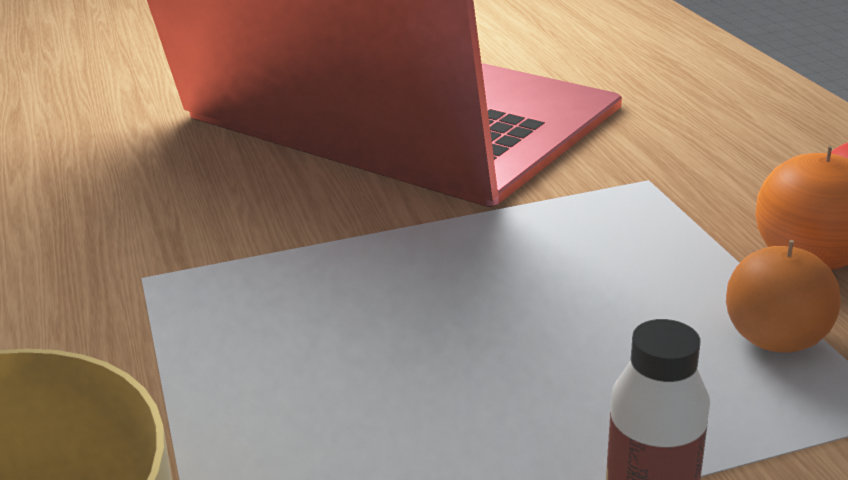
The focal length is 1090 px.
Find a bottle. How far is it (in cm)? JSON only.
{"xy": [659, 407], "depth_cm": 48.6}
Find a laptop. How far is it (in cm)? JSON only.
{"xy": [375, 89], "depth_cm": 80.9}
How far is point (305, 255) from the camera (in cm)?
77.0
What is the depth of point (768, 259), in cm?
63.6
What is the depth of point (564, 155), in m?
0.892
